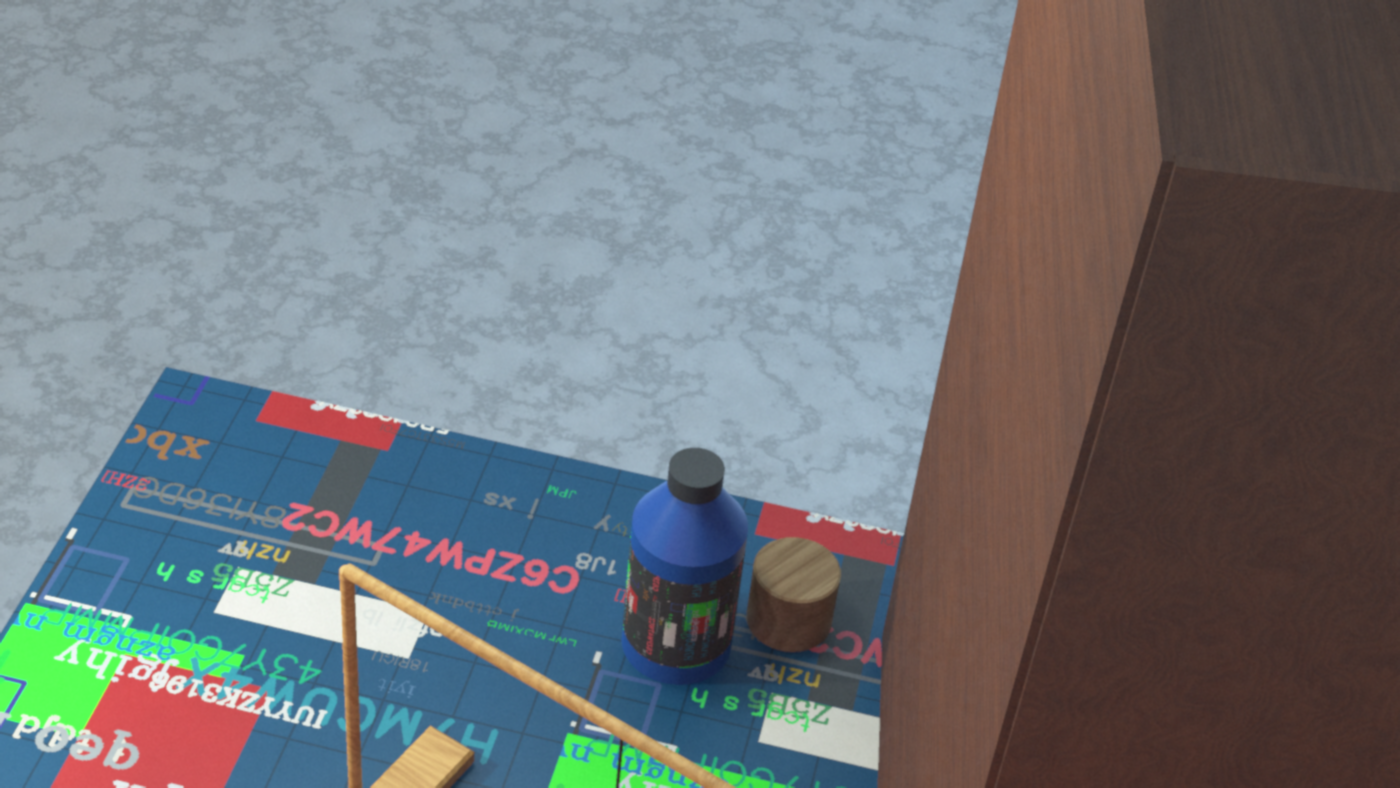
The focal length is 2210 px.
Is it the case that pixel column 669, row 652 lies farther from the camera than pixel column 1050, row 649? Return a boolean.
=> true
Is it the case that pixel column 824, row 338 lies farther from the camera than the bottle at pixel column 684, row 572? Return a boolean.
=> true
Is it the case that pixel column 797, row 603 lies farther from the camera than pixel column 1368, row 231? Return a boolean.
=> true
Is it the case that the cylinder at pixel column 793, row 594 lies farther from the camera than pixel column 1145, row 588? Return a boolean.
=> true
